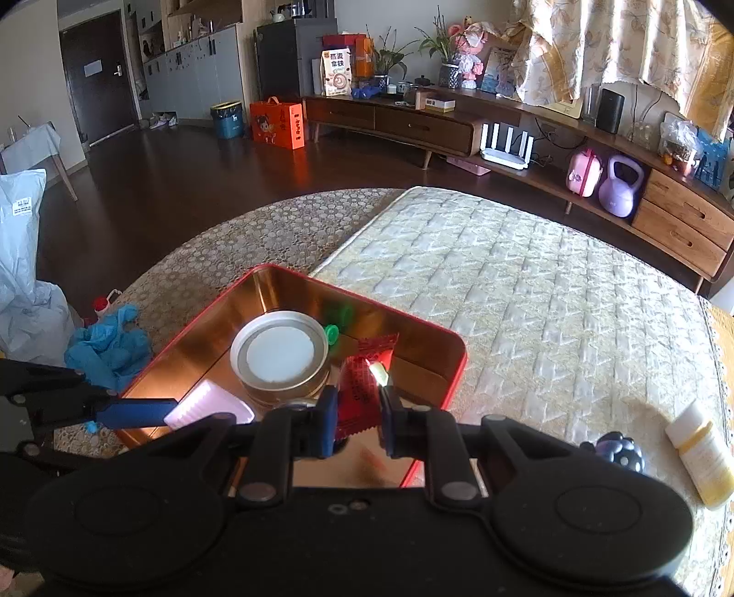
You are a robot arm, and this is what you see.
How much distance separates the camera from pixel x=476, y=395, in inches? That's 10.0 inches.
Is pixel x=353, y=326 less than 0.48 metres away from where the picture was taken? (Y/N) Y
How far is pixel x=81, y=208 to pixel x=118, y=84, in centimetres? It comes to 292.0 centimetres.
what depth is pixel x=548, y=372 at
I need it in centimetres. 26.6 centimetres, roughly.
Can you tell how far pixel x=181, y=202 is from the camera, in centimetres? That's 163.9 centimetres.
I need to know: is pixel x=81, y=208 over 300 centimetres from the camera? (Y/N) N
